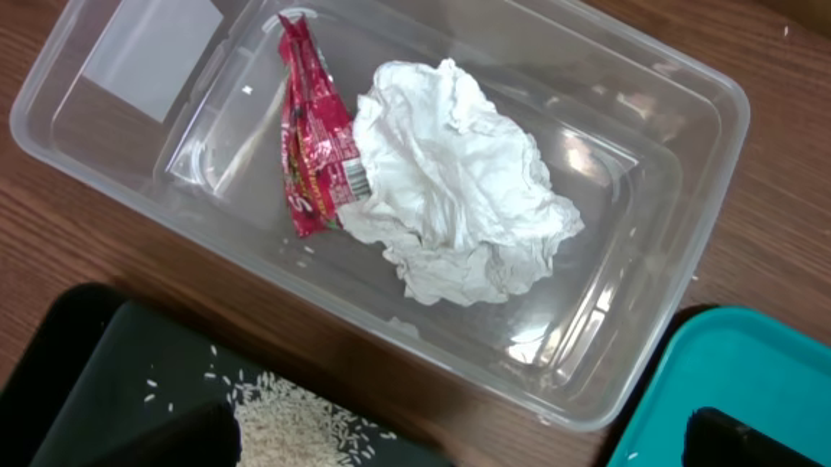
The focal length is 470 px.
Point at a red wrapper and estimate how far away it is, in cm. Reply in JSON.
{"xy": [312, 130], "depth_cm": 30.0}
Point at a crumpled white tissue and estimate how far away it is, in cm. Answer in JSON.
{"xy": [455, 188], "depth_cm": 29.0}
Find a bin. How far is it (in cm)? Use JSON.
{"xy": [651, 144], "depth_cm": 32.4}
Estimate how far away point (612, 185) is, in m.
0.33
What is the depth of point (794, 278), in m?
0.33
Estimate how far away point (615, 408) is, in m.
0.21
